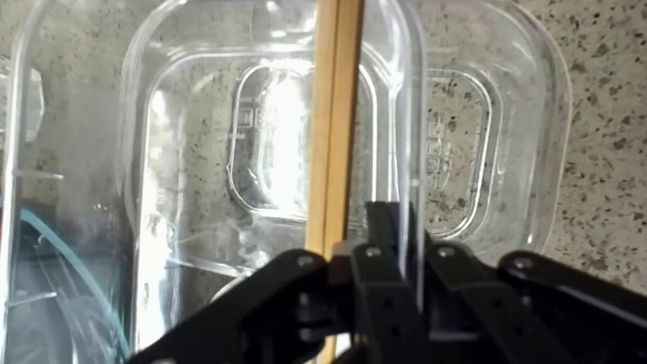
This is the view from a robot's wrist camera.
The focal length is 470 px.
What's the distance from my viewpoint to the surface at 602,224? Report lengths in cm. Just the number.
24.0

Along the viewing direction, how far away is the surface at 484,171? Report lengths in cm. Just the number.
25.4

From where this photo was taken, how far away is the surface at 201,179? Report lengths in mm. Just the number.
300

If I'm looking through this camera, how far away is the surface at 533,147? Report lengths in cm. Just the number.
24.8

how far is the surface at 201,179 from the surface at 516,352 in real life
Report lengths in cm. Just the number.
24.6

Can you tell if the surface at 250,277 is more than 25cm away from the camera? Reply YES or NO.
NO

